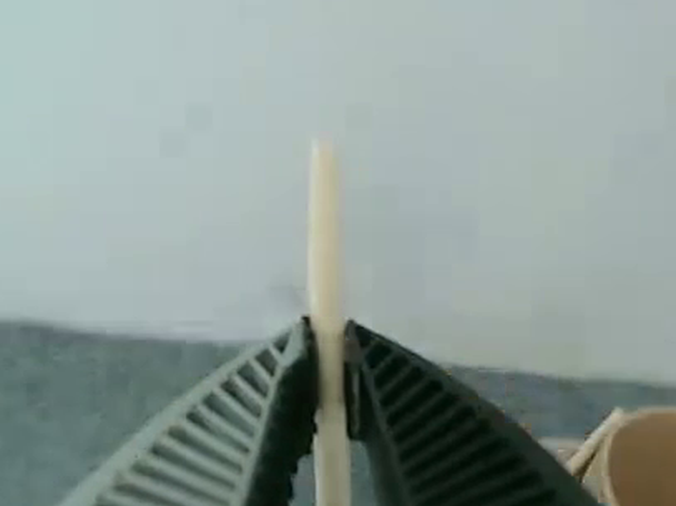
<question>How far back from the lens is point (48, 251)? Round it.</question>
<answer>About 47 centimetres</answer>
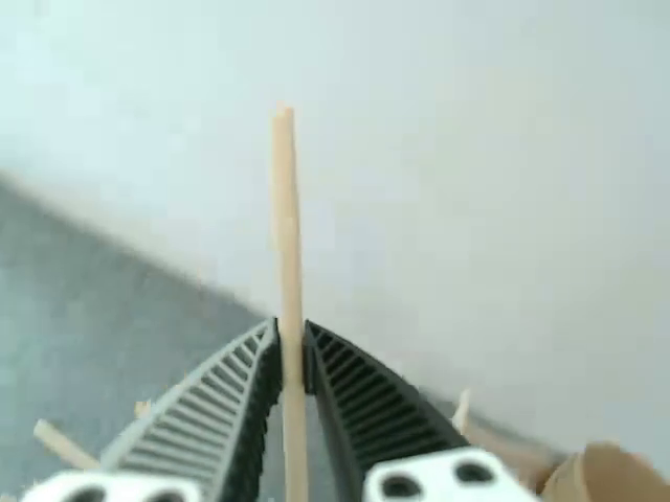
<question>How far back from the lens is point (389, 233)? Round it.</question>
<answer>About 47 centimetres</answer>
